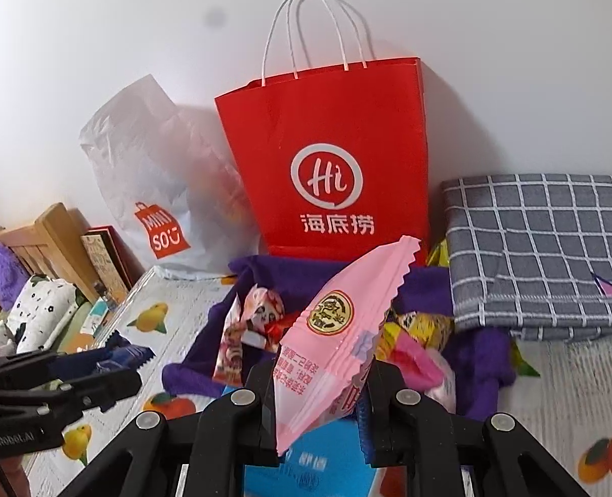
Distance of the spot at pixel x=231, y=234 from the lens? No need to be exact.
=> about 45 centimetres
Give the depth of the spot at pixel x=139, y=104 relative to the camera. No need to be exact.
=> about 33 centimetres
How much distance separates the camera from the spot at pixel x=459, y=79? No need to be exact.
=> about 32 centimetres
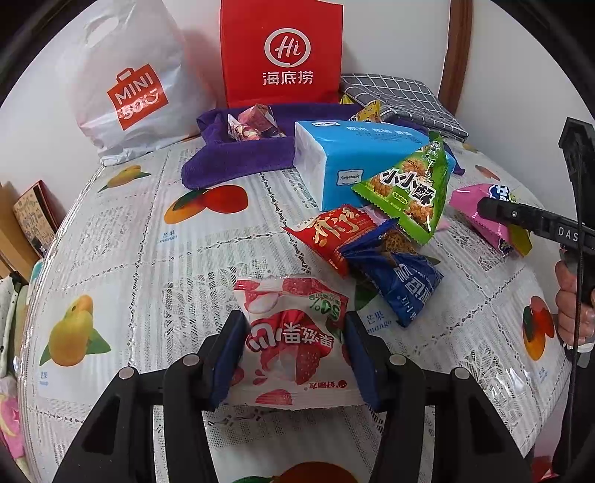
Distance of the spot at pixel x=458, y=136 from the lens? No need to be exact.
=> about 42 centimetres
Give the depth of the spot at pixel x=195, y=242 relative to the camera. No need to be exact.
=> about 17 centimetres
How much distance separates the camera from the spot at pixel x=303, y=260? No need to be exact.
=> about 16 centimetres
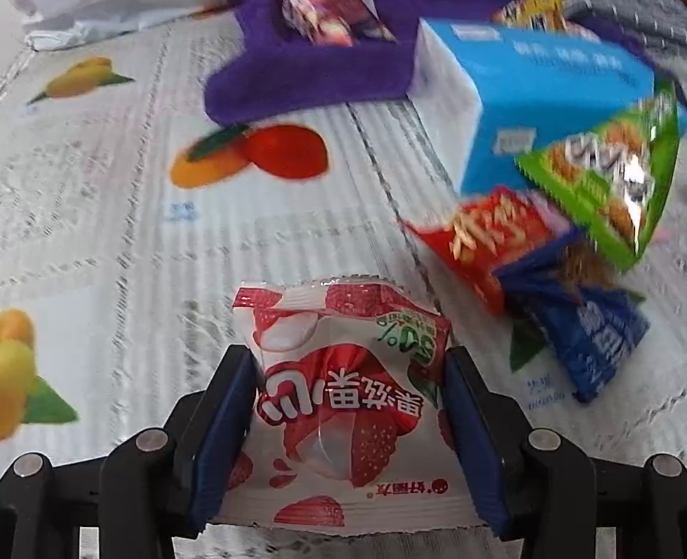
Distance of the spot at pixel x=557, y=60 from the lens? No need to be exact.
=> about 19 centimetres
Give the depth of the spot at pixel x=370, y=95 relative to the camera. No need to be exact.
=> about 25 centimetres
How much distance separates the camera from the spot at pixel x=526, y=315? No need to be exact.
=> about 17 centimetres
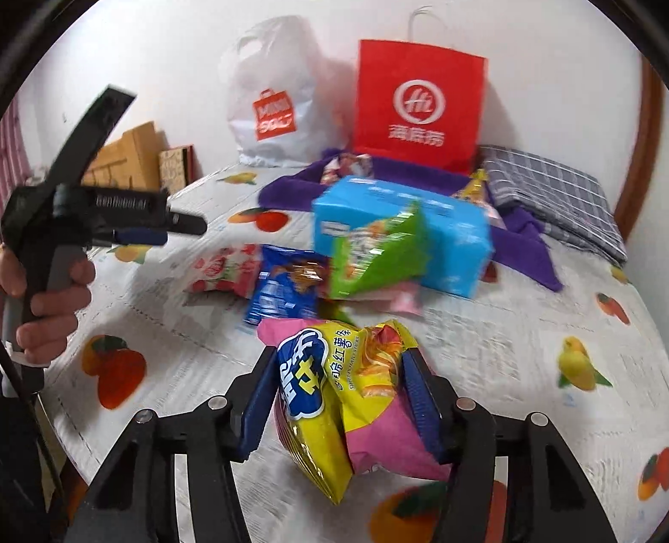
Distance of the spot at pixel x=486, y=177 from the lens? No need to be exact.
=> about 39 centimetres
Give the depth of the spot at pixel x=389, y=269 relative to the camera. No need to be exact.
=> about 17 centimetres
How much distance separates the camera from the spot at pixel x=358, y=298? No need to be exact.
=> about 19 centimetres
